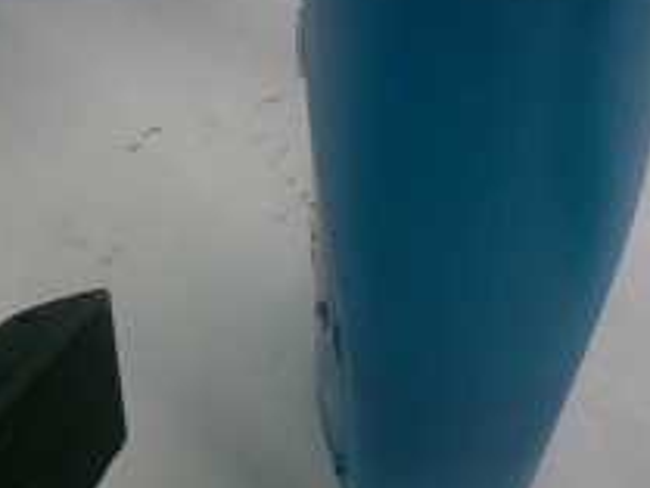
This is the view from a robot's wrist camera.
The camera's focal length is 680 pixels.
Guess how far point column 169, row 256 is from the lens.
Relative to the camera, point column 169, row 256 sits at a depth of 275 millimeters.
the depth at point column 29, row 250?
Point column 29, row 250 sits 280 millimeters from the camera.
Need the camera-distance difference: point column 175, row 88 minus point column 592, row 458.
The camera's distance to point column 175, row 88 is greater than its distance to point column 592, row 458 by 153 millimeters.
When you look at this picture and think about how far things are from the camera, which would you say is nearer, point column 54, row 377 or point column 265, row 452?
Point column 54, row 377 and point column 265, row 452 differ in depth, and the closer of them is point column 54, row 377.
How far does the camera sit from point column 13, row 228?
From where the picture was taken, point column 13, row 228 is about 290 millimeters away.
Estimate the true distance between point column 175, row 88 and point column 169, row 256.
The distance of point column 175, row 88 from point column 169, row 256 is about 114 millimeters.
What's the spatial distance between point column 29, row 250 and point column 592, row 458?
Point column 29, row 250 and point column 592, row 458 sit about 225 millimeters from each other.
